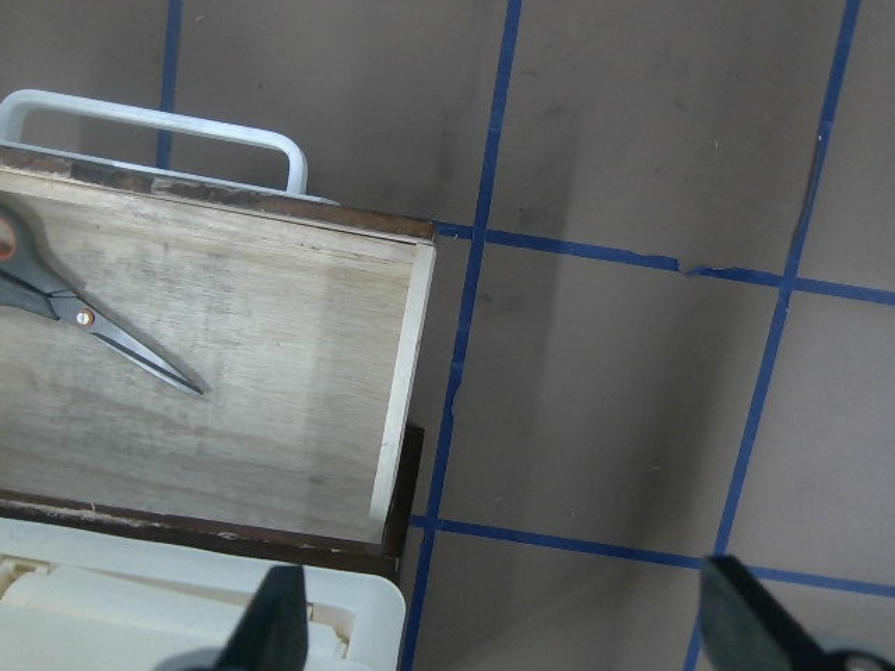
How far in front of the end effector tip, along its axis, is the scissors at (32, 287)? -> Approx. 233 millimetres
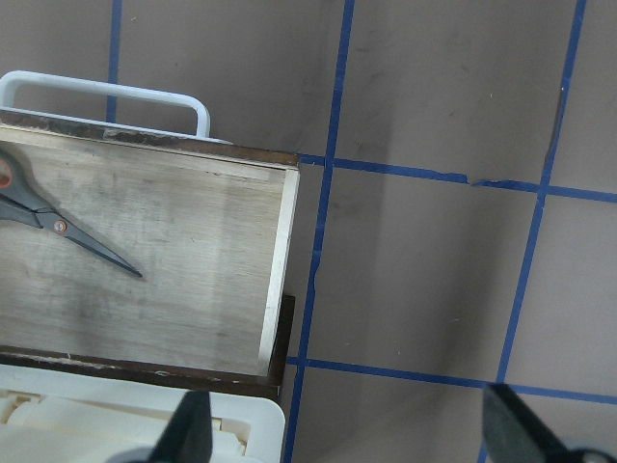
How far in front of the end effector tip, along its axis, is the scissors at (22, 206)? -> Approx. 233 millimetres
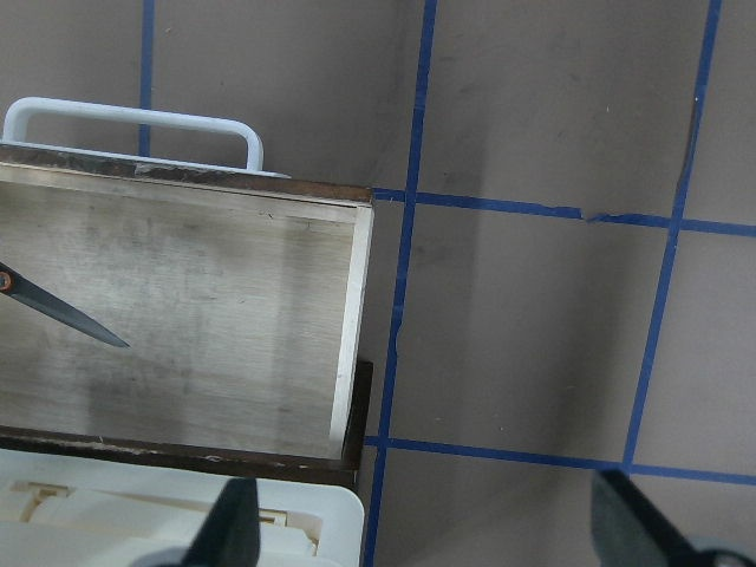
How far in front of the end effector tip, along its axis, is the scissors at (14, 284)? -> Approx. 145 millimetres
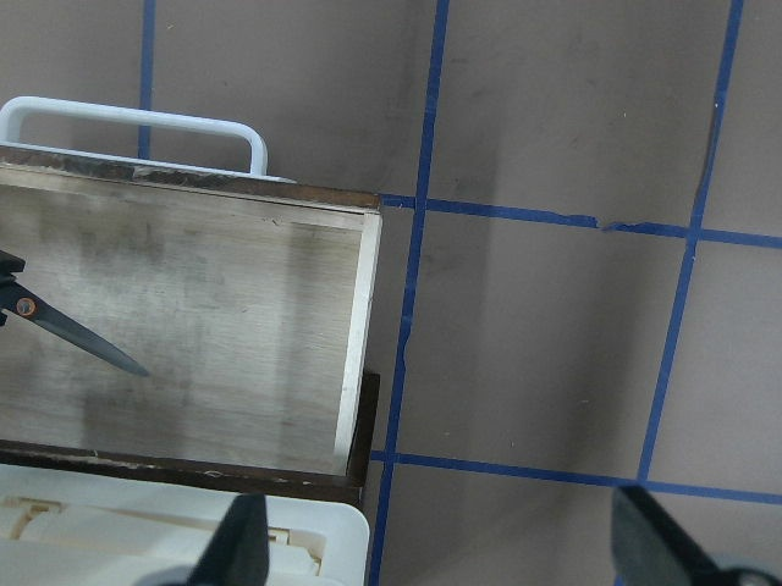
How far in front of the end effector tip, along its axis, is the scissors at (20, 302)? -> Approx. 151 millimetres
